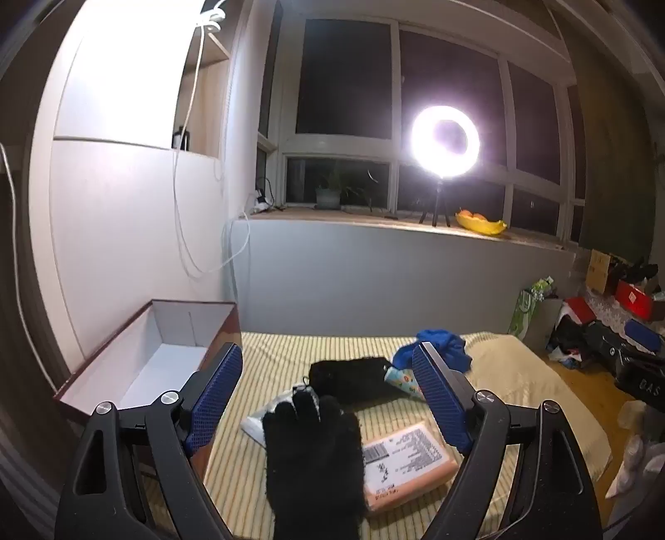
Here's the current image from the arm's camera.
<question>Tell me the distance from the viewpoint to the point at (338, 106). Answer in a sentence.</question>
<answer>I'd estimate 51.0 in.</answer>
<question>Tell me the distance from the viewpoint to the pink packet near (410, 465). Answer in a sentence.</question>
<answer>I'd estimate 7.7 in.</answer>
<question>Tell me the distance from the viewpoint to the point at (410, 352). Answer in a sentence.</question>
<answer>I'd estimate 17.0 in.</answer>
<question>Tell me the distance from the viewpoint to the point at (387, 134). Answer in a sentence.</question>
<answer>I'd estimate 53.1 in.</answer>
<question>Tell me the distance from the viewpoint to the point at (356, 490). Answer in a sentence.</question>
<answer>I'd estimate 6.8 in.</answer>
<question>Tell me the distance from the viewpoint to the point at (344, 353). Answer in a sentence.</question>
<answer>I'd estimate 18.5 in.</answer>
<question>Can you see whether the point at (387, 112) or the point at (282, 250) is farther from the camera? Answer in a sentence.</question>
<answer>The point at (387, 112) is further.</answer>
